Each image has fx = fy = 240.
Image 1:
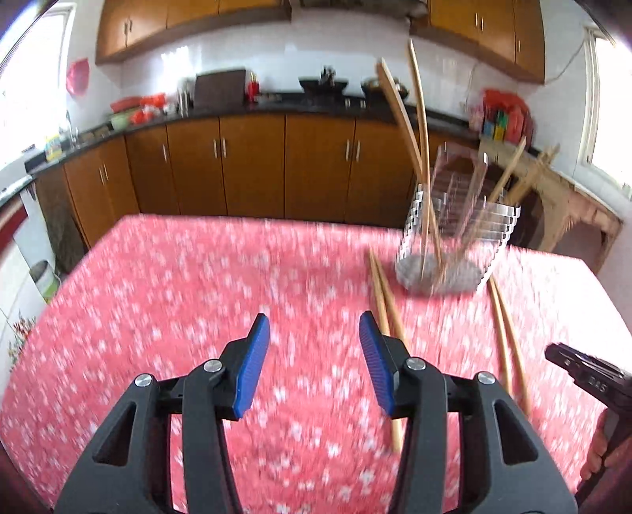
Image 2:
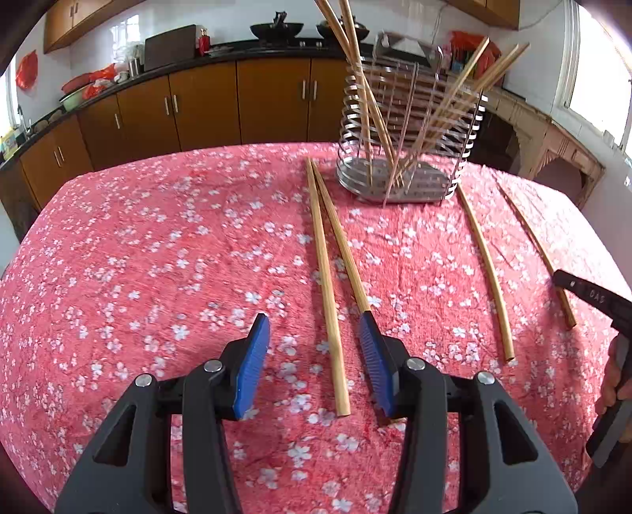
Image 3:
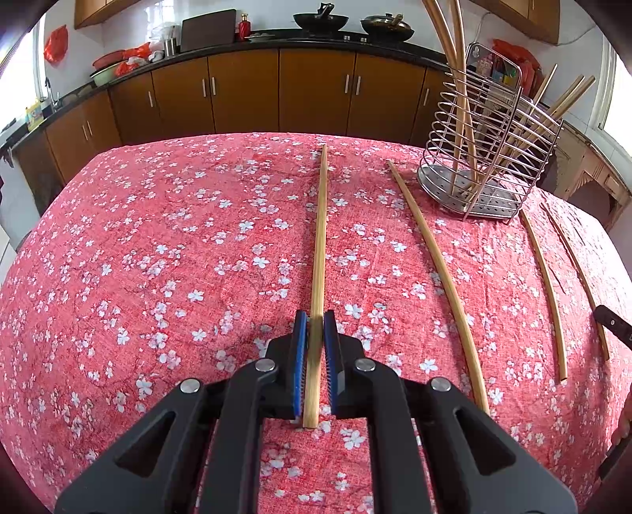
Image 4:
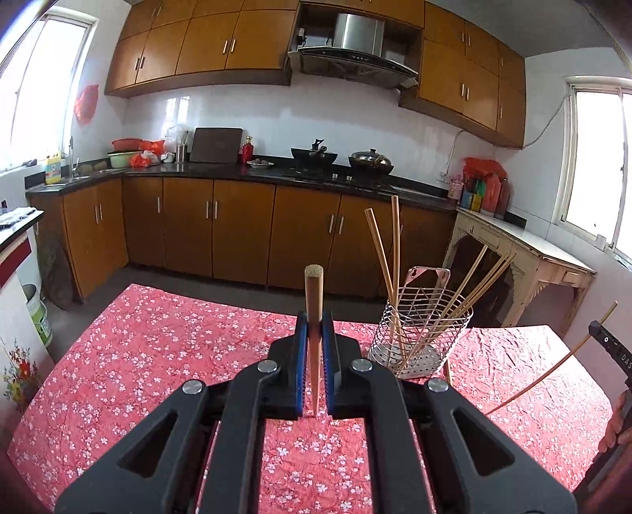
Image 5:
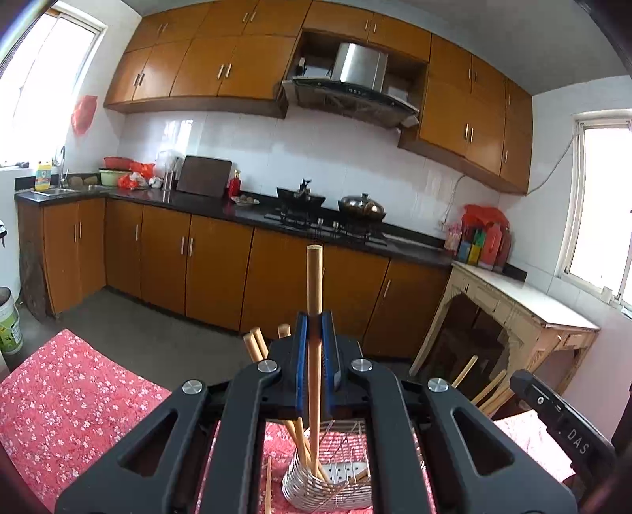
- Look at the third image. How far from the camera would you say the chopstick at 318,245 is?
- Roughly 6.3 in.
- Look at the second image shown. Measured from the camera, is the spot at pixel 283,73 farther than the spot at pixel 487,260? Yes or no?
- yes
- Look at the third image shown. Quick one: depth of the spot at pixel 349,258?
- Approximately 6.3 in.
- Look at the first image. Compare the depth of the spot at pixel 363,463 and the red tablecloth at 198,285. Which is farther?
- The red tablecloth at 198,285 is the farther one.
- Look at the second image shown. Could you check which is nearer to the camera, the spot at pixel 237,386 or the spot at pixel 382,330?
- It looks like the spot at pixel 237,386 is nearer.
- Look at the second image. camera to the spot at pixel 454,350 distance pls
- Roughly 5.2 in from the viewpoint.
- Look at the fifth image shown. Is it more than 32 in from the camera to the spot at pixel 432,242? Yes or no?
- yes
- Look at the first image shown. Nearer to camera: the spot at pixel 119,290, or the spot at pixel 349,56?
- The spot at pixel 119,290, it seems.
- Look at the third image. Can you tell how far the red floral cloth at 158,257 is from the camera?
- The camera is 5.9 in from the red floral cloth at 158,257.
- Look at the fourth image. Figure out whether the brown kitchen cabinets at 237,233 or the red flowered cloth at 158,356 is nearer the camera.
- The red flowered cloth is nearer.
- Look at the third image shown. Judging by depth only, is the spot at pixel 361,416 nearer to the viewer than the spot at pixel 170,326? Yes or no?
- yes
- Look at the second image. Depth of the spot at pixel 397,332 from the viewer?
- The depth is 5.6 in.
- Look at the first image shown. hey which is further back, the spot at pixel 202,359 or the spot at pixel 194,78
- Farther: the spot at pixel 194,78
